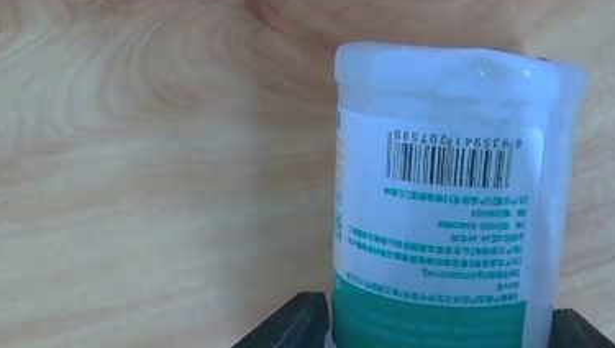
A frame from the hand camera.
further back: the spot at (17, 202) or the spot at (399, 82) ... spot at (17, 202)
further back: the spot at (594, 148) or the spot at (61, 293) ... spot at (61, 293)
lens-to-spot at (223, 123) distance (mm) ... 158
the spot at (304, 278) depth value (mm) ... 163
the spot at (269, 279) camera distance (mm) ... 164
distance from the spot at (399, 82) to the spot at (61, 293) (mm) ... 100
spatial distance the spot at (17, 202) to the spot at (304, 278) (mm) ... 64
